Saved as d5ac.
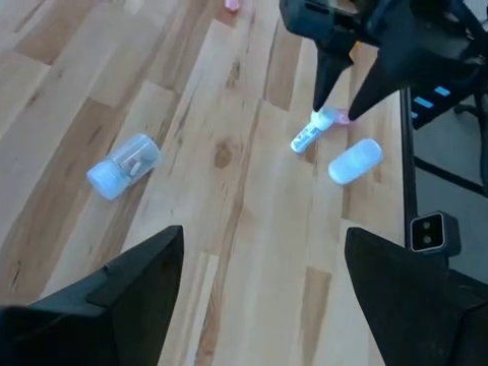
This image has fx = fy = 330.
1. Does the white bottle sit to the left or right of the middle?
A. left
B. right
B. right
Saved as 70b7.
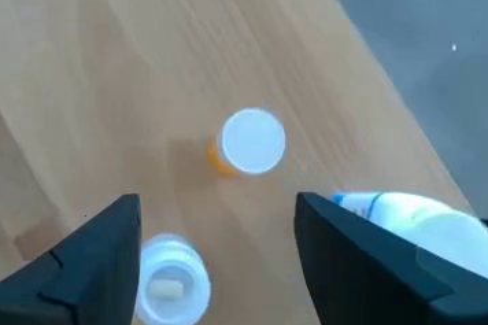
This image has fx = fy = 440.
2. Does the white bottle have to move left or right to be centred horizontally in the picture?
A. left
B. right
A. left
